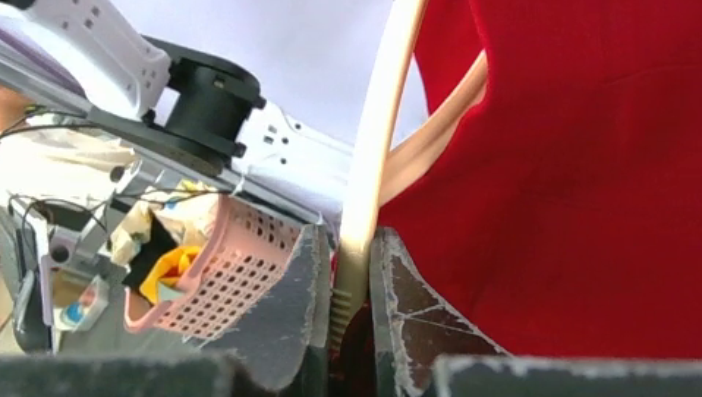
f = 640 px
Operator: How far away from the viewer does the point at (695, 273) sit? (Unit: cm)
Robot: 18.2cm
Operator: How far does the point at (664, 325) lie from the point of view of this shot? (Unit: cm)
Robot: 18.2cm
Operator: what is distance of the point at (547, 221) to the camera
(Unit: cm)
Robot: 17.8cm
